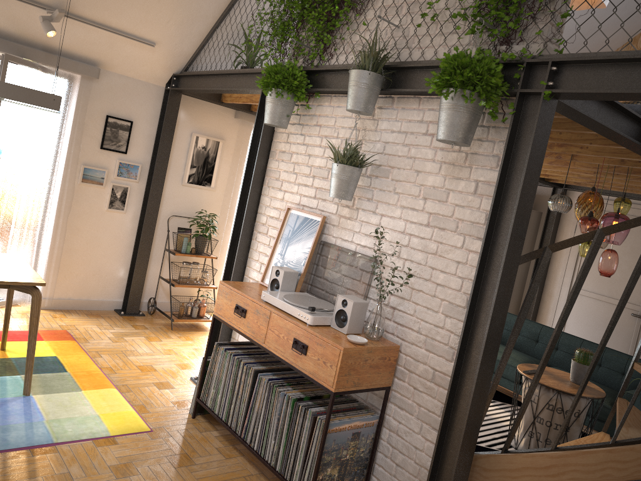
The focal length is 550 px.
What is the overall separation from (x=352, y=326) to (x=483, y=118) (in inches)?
51.1

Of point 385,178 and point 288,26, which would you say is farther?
point 288,26

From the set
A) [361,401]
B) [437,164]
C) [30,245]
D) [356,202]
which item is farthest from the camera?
[30,245]

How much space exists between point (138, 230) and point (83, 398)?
92.8 inches

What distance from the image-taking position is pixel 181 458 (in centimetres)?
324

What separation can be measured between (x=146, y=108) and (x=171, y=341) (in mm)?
2341

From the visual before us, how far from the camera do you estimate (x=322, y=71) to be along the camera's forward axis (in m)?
3.80

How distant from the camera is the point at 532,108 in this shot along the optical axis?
2601mm

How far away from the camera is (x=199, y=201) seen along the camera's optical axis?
619 centimetres

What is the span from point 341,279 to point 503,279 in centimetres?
114

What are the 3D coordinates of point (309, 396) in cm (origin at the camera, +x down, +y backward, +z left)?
(100, -310, 6)

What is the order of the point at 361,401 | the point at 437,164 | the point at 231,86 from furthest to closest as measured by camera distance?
the point at 231,86 > the point at 361,401 > the point at 437,164

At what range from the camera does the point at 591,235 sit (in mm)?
2537

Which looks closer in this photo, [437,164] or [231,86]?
[437,164]

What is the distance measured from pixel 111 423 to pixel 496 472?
227 cm

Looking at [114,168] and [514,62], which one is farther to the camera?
[114,168]

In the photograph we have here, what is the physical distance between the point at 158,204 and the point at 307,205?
2450mm

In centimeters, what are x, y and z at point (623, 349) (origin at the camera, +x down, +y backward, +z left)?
(156, -656, -358)

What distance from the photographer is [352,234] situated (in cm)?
347

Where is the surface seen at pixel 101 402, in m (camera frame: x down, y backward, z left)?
(1.23, -3.67, 1.45)

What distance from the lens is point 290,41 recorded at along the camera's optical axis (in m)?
3.92

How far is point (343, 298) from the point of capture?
10.0ft

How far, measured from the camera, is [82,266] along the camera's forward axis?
5512 mm
